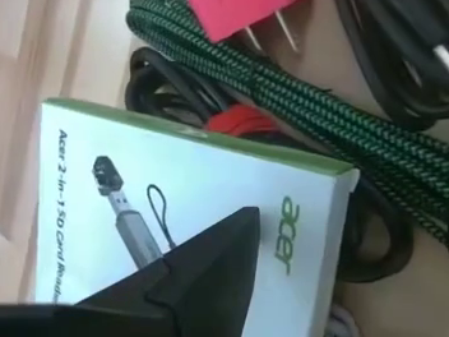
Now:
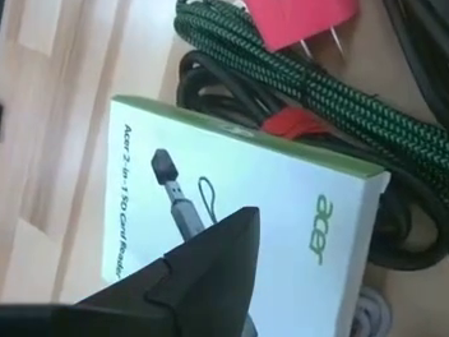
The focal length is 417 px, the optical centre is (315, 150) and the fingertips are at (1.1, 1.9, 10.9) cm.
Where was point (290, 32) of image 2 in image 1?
[230, 19]
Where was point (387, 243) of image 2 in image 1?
[348, 251]
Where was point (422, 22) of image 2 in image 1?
[366, 3]
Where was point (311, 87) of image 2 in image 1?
[259, 82]
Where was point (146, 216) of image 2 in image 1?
[86, 233]
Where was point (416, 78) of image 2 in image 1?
[361, 65]
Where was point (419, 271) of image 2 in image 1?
[377, 282]
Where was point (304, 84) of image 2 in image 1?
[252, 80]
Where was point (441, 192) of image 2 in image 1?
[399, 194]
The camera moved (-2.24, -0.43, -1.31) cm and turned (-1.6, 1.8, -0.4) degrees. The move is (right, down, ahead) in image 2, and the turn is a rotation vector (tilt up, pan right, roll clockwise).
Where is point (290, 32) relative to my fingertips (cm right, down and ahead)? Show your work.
Match in image 1: (230, 19)
Lens distortion: small
Without the rotation = (230, 19) rotated by (1.6, -1.8, 0.4) degrees = (216, 4)
Parallax in x = 216 - 290 = -74 px
Pixels from centre = 216 - 315 = -99 px
Depth = (focal length * move right - pixels from centre * move ahead) / parallax = (417 * (-2.24) - (-99) * (-1.31)) / (-74) = (-934.08 - 129.69) / (-74) = -1063.77 / (-74) = 14.4 cm
Right of the camera = (x - centre x) * depth / focal length = (290 - 315) * 14.4 / 417 = -0.9 cm
Down from the camera = (y - centre y) * depth / focal length = (32 - 150) * 14.4 / 417 = -4.1 cm
From the fingertips = (right, down, depth) - fingertips = (-0.9, -4.1, 14.4) - (1.1, 1.9, 10.9) = (-2.0, -6.0, 3.5) cm
Between the fingers? no
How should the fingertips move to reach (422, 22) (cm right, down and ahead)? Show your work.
Match in image 1: (366, 3)
Lens distortion: small
Without the rotation = (366, 3) rotated by (1.6, -1.8, 0.4) degrees = (354, -9)
Parallax in x = 354 - 422 = -68 px
Pixels from centre = 354 - 315 = 39 px
Depth = (focal length * move right - pixels from centre * move ahead) / parallax = (417 * (-2.24) - 39 * (-1.31)) / (-68) = (-934.08 - (-51.09)) / (-68) = -882.99 / (-68) = 13.0 cm
Right of the camera = (x - centre x) * depth / focal length = (422 - 315) * 13.0 / 417 = 3.3 cm
Down from the camera = (y - centre y) * depth / focal length = (22 - 150) * 13.0 / 417 = -4.0 cm
From the fingertips = (right, down, depth) - fingertips = (3.3, -4.0, 13.0) - (1.1, 1.9, 10.9) = (2.2, -5.9, 2.1) cm
Between the fingers? no
